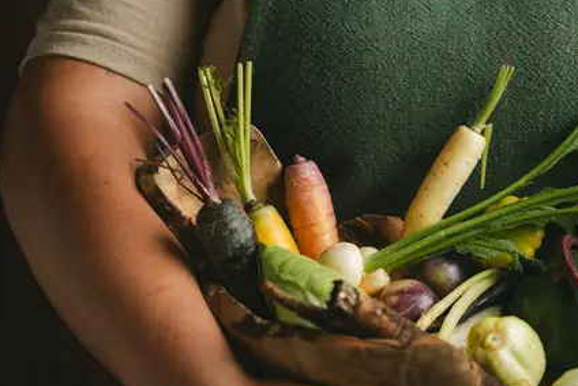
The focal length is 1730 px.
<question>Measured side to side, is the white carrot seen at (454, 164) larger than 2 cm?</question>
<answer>Yes</answer>
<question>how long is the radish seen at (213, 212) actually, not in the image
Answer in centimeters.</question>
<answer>14.0 cm.</answer>
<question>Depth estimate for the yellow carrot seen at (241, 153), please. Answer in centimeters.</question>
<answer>It's 102.3 cm away.</answer>
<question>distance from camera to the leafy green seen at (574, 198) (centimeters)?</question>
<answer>100.4 cm.</answer>
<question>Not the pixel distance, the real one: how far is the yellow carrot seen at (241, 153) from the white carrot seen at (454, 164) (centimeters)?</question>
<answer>~12.6 cm</answer>
